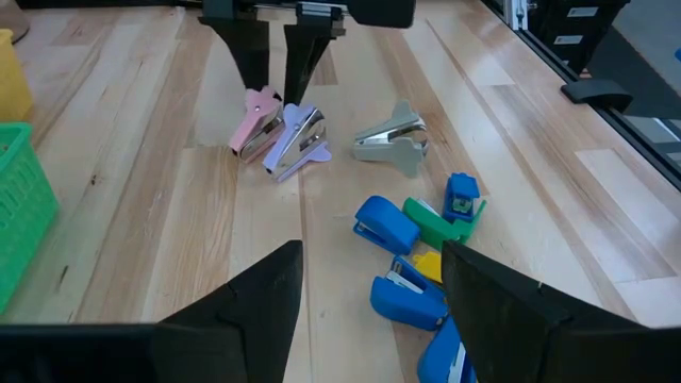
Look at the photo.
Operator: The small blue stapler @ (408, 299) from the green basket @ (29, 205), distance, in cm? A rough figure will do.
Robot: 22 centimetres
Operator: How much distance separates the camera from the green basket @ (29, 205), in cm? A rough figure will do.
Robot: 19 centimetres
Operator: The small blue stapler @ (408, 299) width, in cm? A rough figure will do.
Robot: 4 centimetres
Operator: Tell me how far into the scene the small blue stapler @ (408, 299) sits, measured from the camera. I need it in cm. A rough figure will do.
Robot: 17 centimetres
